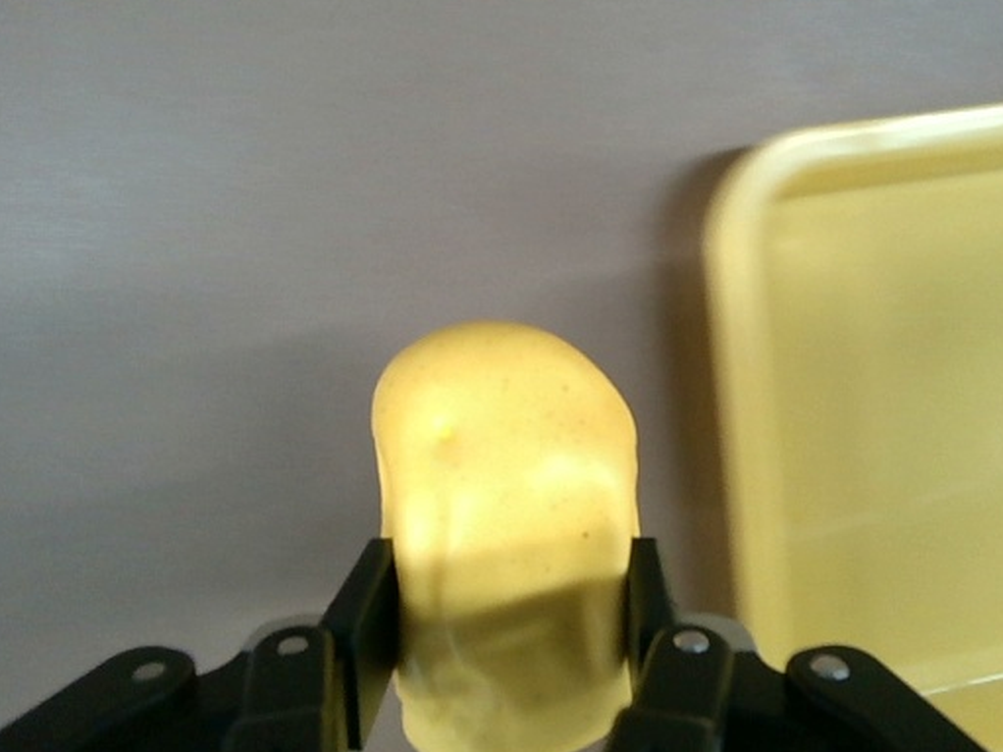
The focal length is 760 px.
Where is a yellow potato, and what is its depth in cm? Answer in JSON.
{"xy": [505, 438], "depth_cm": 14.2}
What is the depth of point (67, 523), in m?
0.263
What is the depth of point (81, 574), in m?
0.266
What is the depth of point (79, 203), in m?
0.247
